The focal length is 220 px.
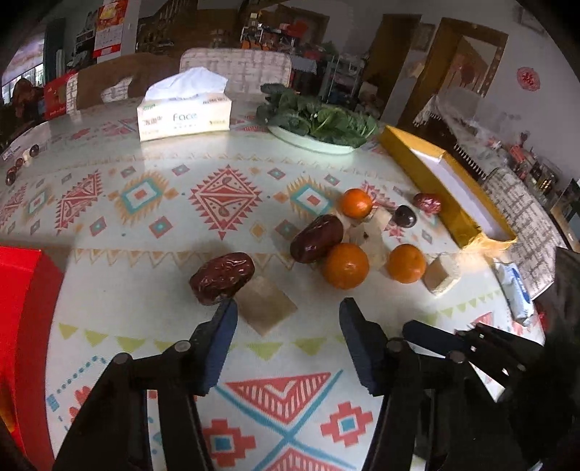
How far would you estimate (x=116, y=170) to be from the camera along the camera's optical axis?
199 millimetres

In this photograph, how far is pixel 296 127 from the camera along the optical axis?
0.29 meters

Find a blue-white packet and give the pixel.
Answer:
[515,290]

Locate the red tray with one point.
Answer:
[22,319]

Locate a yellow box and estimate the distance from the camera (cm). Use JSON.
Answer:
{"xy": [450, 196], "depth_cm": 25.3}

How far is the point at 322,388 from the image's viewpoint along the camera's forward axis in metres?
0.12

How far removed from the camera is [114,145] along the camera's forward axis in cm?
23.0

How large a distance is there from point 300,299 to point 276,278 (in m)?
0.02

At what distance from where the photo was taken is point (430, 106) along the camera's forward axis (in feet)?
3.91

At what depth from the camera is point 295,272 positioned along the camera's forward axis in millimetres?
168

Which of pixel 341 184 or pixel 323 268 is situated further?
pixel 341 184

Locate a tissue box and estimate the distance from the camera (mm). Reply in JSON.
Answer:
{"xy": [185, 112], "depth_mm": 238}

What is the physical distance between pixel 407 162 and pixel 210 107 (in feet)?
1.10

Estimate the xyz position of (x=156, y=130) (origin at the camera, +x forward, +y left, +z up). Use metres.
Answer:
(0.235, 0.180, 0.155)

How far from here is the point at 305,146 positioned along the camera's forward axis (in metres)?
0.29

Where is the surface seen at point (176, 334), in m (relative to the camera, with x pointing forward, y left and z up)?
(0.119, 0.070, -0.056)

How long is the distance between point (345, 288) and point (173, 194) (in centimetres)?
17.6

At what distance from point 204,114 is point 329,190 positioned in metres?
0.20

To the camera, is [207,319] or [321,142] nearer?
[207,319]

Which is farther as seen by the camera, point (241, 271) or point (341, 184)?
point (341, 184)

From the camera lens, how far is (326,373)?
0.12 meters
